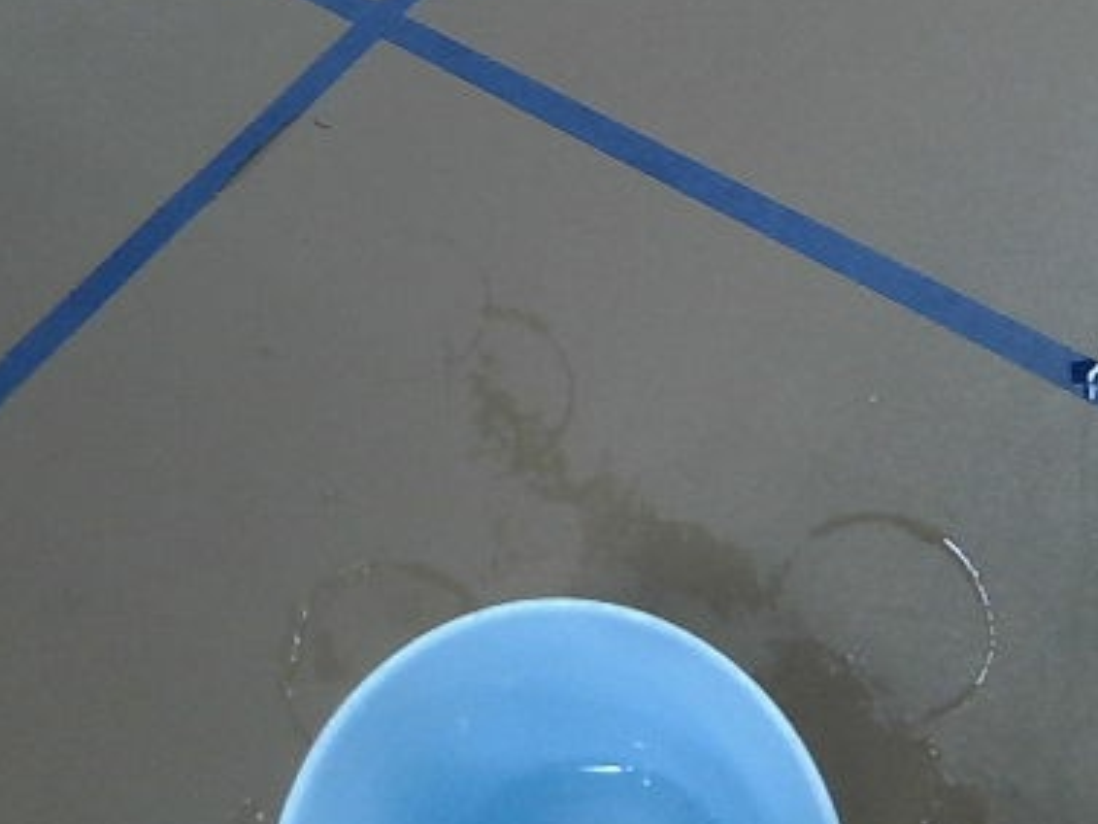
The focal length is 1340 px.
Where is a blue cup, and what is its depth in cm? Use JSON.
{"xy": [560, 796], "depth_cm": 24.6}
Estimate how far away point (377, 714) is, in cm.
20.0
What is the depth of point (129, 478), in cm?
30.7
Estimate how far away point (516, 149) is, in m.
0.347
